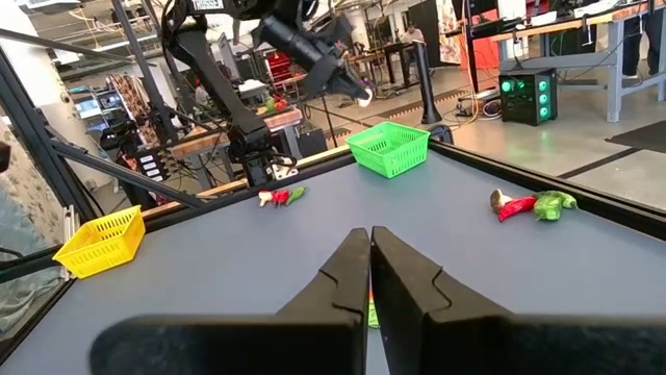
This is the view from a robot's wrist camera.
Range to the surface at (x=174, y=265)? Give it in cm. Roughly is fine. It's roughly 58 cm from the lens.
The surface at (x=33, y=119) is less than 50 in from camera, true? Yes.
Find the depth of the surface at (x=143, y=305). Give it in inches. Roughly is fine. Somewhere near 19 in.
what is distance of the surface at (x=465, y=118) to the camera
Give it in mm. Close to 3436 mm.
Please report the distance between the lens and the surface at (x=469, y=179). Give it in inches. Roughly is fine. It's about 22 in away.
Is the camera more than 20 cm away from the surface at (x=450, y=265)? Yes.
